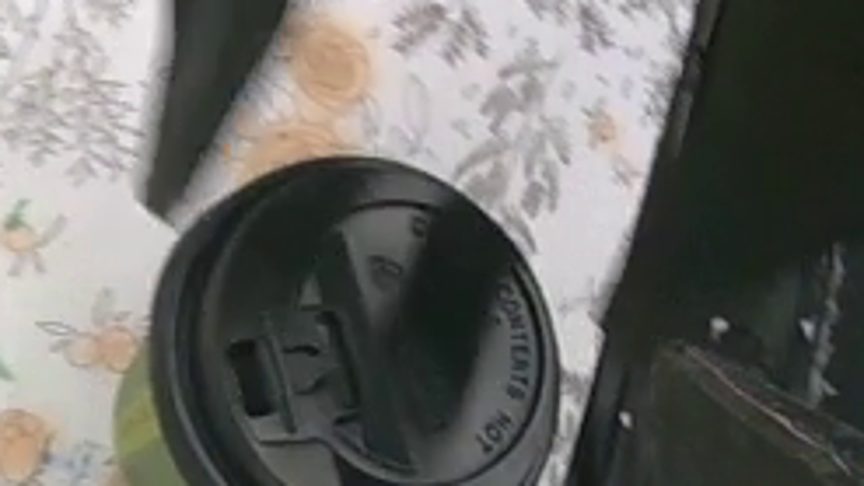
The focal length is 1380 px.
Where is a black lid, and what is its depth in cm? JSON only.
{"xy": [362, 428], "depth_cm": 27.2}
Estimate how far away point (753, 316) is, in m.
0.456
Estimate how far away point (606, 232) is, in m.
0.447
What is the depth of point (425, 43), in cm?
44.6
